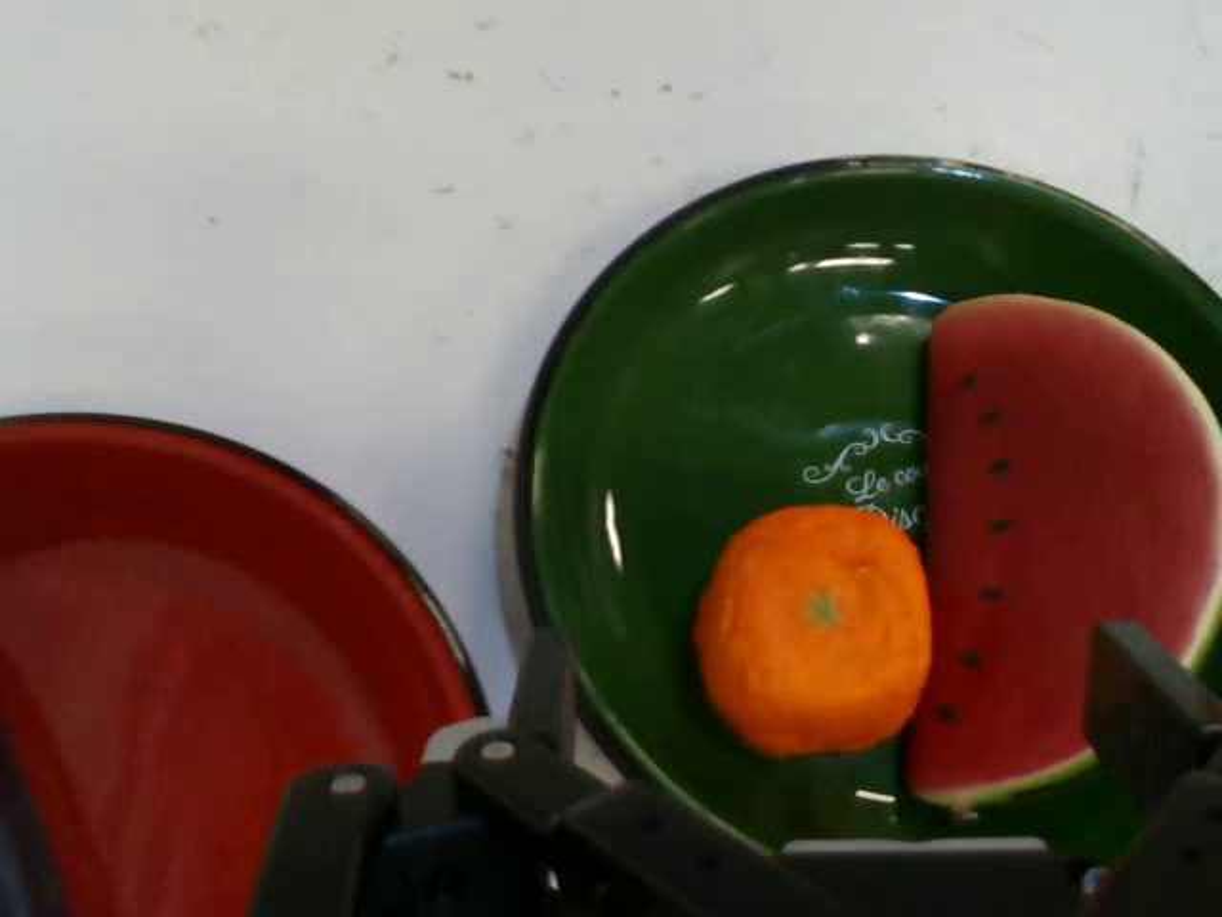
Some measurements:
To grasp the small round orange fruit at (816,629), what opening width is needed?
A gripper closing on the small round orange fruit at (816,629) needs an opening of about 0.060 metres.
